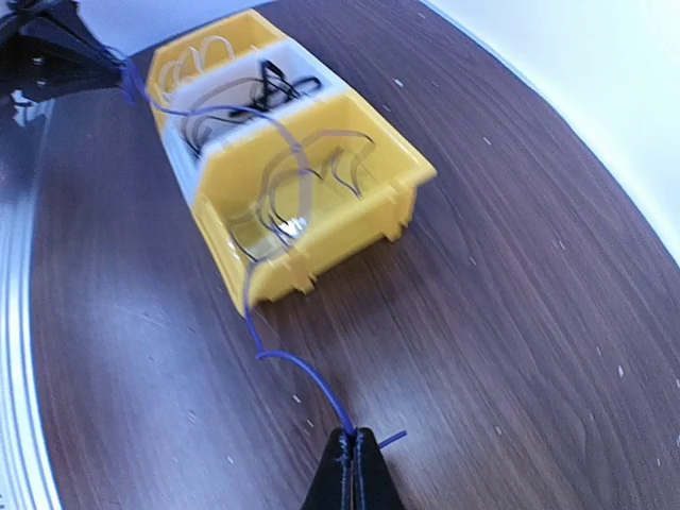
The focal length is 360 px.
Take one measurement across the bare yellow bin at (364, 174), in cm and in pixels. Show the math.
True span ≈ 18.6 cm
Edges: (208, 243), (414, 148)
Span in pixels = √((414 - 208)² + (243 - 148)²) = 227 px
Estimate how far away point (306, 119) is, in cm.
29.7
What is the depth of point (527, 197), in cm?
33.9
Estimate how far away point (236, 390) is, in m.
0.27
